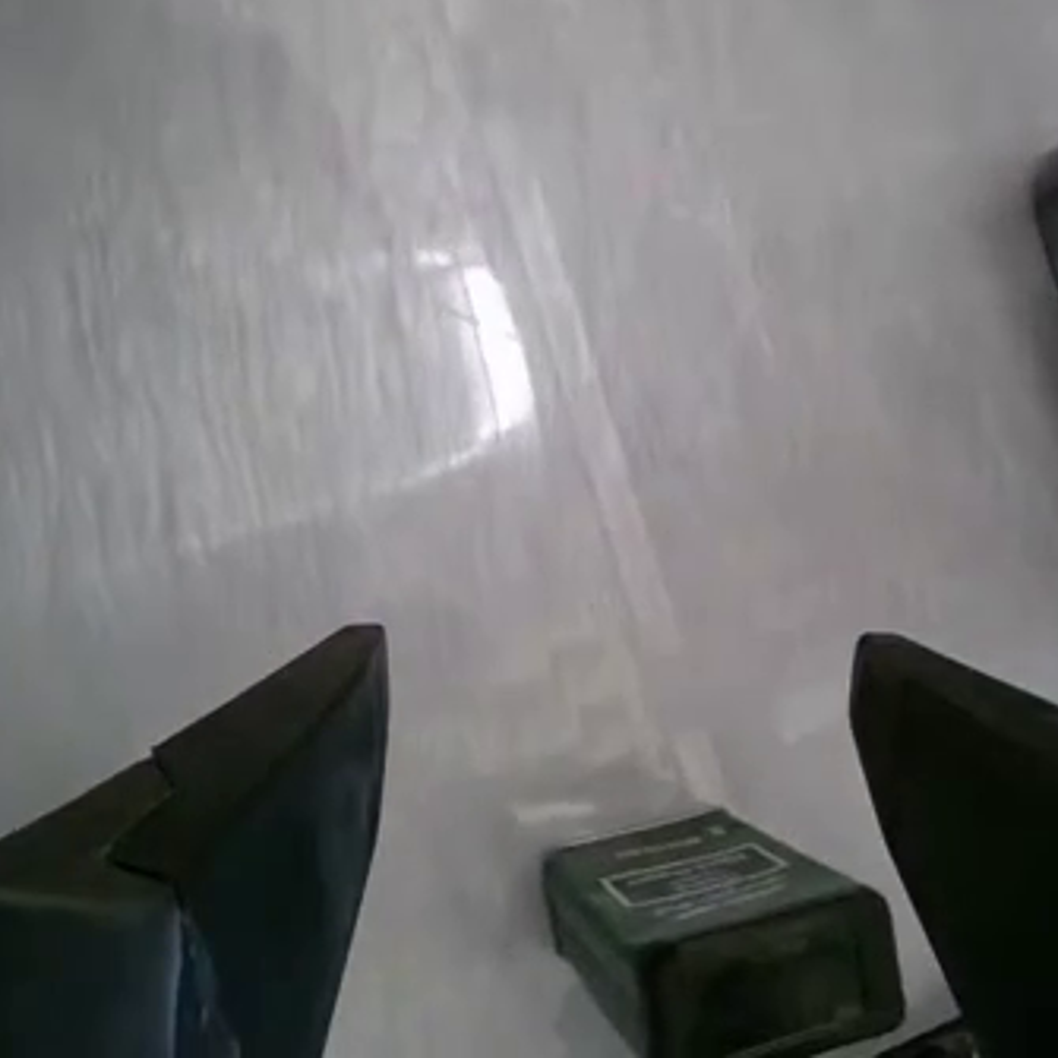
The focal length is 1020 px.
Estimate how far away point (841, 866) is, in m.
0.306
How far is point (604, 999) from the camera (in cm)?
23.6
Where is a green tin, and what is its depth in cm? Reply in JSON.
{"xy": [724, 930], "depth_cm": 21.5}
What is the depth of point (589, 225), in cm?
30.5
